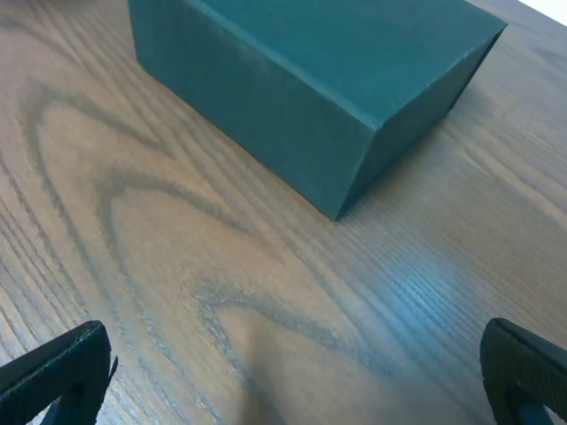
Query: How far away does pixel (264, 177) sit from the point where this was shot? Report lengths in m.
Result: 0.263 m, roughly.
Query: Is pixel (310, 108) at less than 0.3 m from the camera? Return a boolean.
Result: true
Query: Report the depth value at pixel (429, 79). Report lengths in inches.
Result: Around 8.3 in.
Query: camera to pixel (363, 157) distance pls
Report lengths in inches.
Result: Around 8.0 in.
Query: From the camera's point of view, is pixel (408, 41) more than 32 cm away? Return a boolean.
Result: false
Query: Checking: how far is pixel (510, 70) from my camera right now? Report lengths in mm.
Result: It's about 397 mm away.
